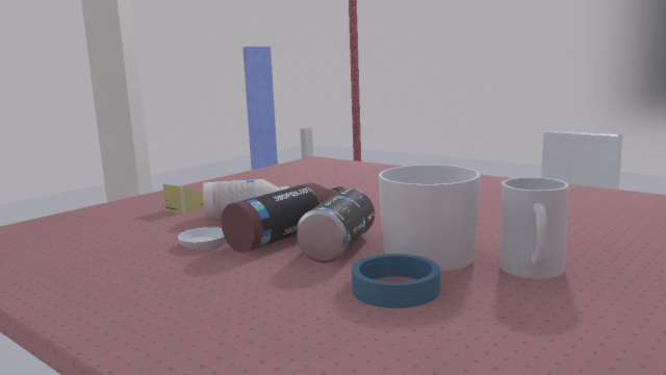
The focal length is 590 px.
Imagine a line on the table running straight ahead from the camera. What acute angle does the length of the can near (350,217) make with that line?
roughly 21 degrees
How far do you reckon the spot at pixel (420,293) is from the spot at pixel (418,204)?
roughly 4 inches
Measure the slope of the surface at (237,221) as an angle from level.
roughly 90 degrees
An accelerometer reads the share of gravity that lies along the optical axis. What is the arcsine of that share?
roughly 13 degrees
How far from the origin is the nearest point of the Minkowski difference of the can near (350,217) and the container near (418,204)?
roughly 1 inch
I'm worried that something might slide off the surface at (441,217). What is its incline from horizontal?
roughly 88 degrees
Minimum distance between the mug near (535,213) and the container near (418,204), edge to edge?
roughly 1 inch
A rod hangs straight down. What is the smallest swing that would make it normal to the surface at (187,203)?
roughly 90 degrees
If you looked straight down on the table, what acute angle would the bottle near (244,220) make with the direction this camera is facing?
roughly 42 degrees
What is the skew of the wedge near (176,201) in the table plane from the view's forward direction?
roughly 36 degrees
